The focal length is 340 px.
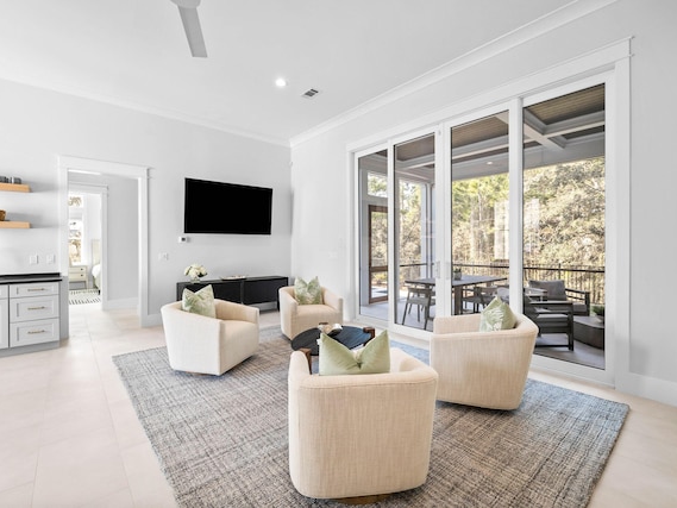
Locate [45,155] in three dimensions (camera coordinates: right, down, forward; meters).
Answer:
(-3.80, -1.28, 4.42)

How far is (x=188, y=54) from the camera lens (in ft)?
12.1

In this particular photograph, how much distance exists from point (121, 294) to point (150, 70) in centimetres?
452

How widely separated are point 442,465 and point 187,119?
18.8 ft

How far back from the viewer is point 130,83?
438 centimetres

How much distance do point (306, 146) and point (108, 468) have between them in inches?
216

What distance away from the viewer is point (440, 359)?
2.62 meters

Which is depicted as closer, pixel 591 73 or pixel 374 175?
pixel 591 73

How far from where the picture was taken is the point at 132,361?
3646mm

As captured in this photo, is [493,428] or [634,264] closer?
[493,428]

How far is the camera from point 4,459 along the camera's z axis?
1994 millimetres

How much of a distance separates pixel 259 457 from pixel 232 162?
5083mm

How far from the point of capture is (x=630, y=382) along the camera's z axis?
2814 mm

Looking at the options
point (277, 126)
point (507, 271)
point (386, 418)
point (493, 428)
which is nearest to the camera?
point (386, 418)

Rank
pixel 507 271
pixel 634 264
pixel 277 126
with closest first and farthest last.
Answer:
1. pixel 634 264
2. pixel 507 271
3. pixel 277 126

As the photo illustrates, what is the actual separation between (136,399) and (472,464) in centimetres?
254

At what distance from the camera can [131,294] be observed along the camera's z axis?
687cm

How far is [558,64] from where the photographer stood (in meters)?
3.14

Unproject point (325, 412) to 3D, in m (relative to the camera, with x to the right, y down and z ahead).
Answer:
(-0.06, 0.70, 1.52)

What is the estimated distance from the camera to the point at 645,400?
2713 mm

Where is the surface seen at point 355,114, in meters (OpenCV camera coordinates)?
(0.26, -2.14, 5.25)

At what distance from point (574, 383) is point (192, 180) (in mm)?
5587

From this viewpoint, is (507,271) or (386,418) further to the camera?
(507,271)
